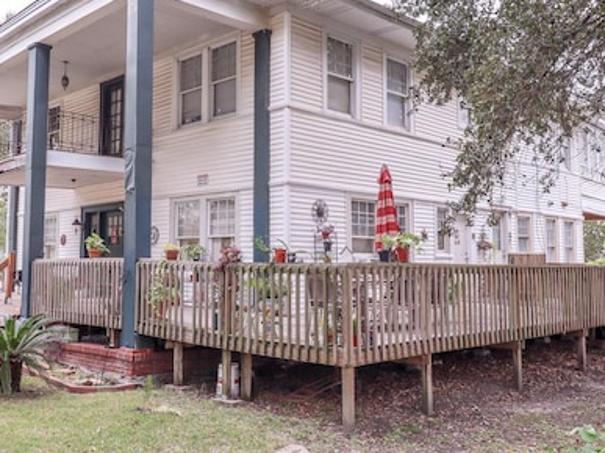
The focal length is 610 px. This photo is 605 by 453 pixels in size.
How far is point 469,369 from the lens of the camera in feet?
31.9

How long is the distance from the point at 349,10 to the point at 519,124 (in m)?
4.58

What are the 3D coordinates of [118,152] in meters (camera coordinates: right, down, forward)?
(-4.24, -1.70, 13.63)

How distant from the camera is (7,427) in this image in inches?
230

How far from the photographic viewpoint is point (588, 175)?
68.0ft

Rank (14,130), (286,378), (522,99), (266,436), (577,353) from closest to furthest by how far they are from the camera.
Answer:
(266,436), (522,99), (286,378), (577,353), (14,130)

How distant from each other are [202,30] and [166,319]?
19.7ft

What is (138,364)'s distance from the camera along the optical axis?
8.21 m

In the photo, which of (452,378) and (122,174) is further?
(122,174)

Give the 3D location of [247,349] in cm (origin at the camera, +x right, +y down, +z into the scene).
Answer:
(-65, 143, 712)

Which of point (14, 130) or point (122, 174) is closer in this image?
point (122, 174)

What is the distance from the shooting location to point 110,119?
13.9 m

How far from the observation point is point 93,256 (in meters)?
10.7

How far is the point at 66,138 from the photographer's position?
14.8m

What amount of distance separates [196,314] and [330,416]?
2085 millimetres

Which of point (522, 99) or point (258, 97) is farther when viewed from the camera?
point (258, 97)

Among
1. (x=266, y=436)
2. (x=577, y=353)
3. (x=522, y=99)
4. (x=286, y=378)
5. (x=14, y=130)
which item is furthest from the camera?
(x=14, y=130)

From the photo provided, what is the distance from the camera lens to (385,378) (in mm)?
8732

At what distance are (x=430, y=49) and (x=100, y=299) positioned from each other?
19.6 feet

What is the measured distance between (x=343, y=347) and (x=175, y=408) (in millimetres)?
2095

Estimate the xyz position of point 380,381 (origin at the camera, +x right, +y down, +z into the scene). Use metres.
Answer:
(1.06, 2.14, 8.56)

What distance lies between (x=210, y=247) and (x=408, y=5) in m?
5.62

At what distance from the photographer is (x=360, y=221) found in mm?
11831
